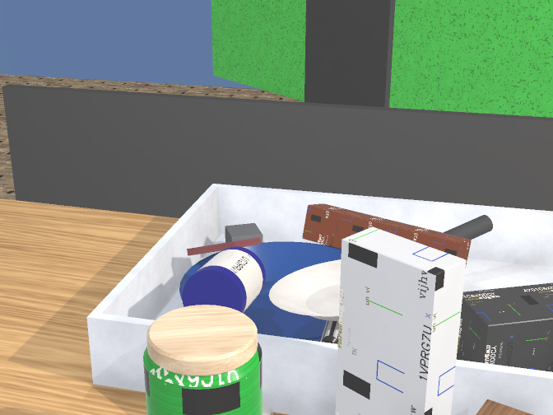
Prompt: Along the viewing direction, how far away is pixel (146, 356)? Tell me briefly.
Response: About 570mm.

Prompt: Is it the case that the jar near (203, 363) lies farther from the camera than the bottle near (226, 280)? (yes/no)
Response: No.

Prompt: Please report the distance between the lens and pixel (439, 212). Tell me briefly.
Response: Maybe 1032mm.

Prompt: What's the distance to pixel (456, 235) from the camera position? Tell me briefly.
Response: The camera is 958mm from pixel (456, 235).

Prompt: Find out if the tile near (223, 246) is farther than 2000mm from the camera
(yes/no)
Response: No.

